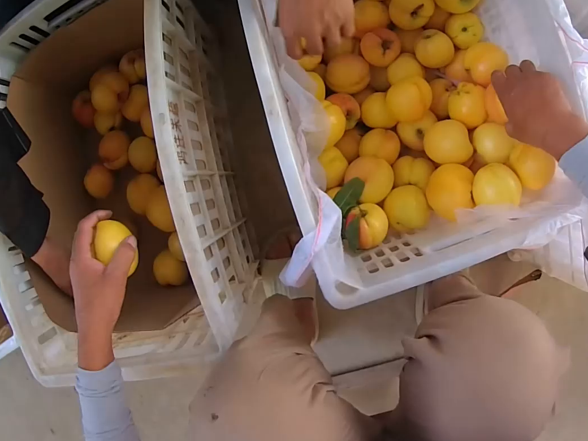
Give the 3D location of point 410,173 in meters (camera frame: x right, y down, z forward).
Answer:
(0.163, -0.068, 0.466)

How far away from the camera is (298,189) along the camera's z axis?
0.322m

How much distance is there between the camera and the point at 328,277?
1.073 ft

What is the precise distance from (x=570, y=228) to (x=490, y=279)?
8.42 inches

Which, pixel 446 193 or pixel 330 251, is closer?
pixel 330 251

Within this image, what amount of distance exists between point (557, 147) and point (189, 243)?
36.1 cm

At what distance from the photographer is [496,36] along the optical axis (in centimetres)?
38.4

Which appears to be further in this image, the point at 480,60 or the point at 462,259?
the point at 480,60

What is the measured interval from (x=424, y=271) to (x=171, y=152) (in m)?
0.271

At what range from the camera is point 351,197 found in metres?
0.456

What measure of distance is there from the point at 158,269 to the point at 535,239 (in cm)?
57.5

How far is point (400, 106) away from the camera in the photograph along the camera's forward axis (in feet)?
1.402

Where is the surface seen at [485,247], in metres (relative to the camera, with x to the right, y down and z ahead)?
(0.195, 0.028, 0.317)

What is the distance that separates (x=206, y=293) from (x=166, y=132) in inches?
6.15

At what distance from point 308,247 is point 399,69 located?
1.022 feet

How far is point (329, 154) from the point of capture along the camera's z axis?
1.564 ft

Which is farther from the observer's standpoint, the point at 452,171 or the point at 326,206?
the point at 452,171

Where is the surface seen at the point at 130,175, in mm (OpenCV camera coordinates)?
(-298, -77, 568)

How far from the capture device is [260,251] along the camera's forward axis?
61.4 cm

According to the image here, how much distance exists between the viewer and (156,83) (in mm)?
304

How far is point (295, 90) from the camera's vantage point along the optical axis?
40.1 centimetres
